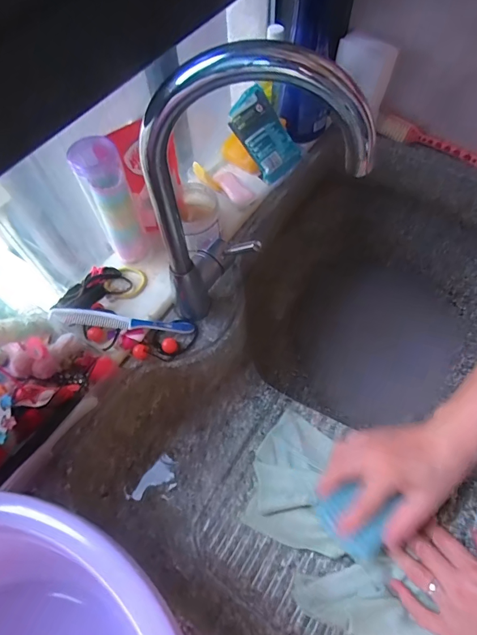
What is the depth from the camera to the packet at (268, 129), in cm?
63.5
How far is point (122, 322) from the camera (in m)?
0.52
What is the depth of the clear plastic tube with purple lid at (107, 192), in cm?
51.4
